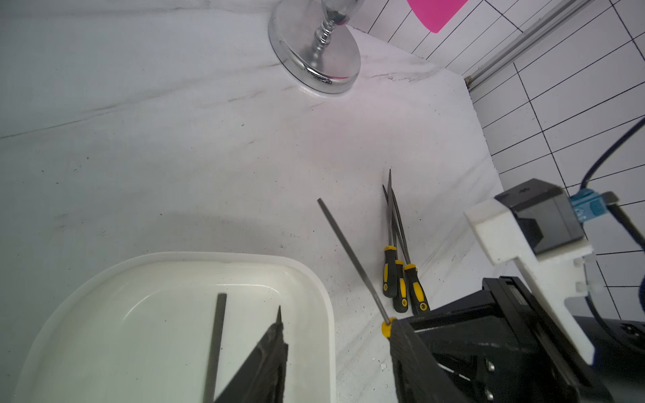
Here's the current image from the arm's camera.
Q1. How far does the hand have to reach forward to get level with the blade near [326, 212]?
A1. Roughly 192mm.

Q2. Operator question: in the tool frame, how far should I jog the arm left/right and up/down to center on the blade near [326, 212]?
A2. Left 8mm / down 54mm.

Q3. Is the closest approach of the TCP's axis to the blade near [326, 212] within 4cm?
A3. No

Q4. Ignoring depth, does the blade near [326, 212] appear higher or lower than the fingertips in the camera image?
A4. Higher.

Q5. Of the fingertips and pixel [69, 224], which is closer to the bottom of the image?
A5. The fingertips.

